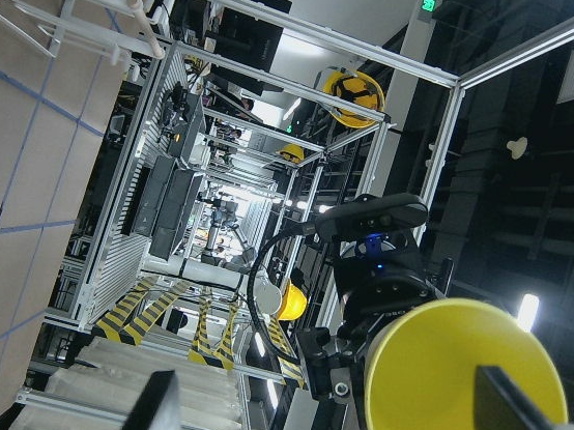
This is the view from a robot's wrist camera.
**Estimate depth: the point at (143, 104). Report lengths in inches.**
71.0 in

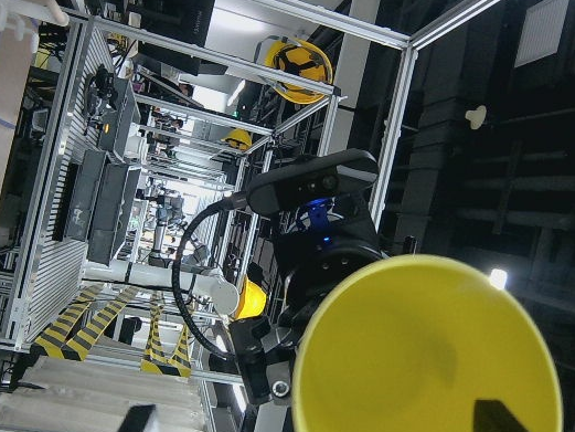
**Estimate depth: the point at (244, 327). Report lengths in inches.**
11.3 in

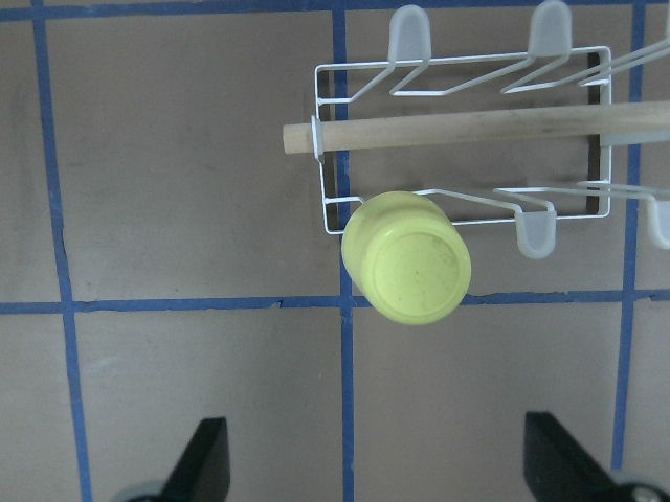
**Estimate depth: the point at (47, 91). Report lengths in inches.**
15.4 in

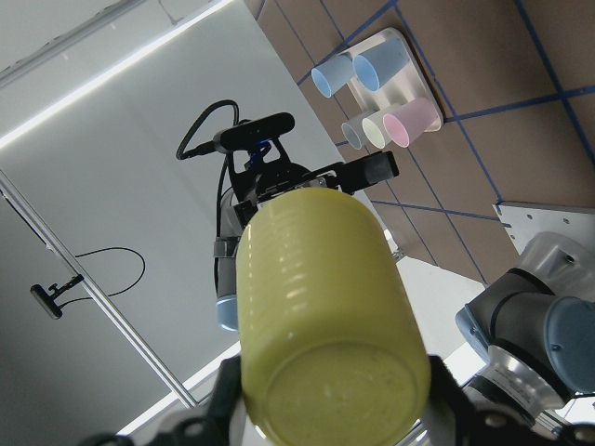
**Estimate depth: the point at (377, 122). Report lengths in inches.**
36.3 in

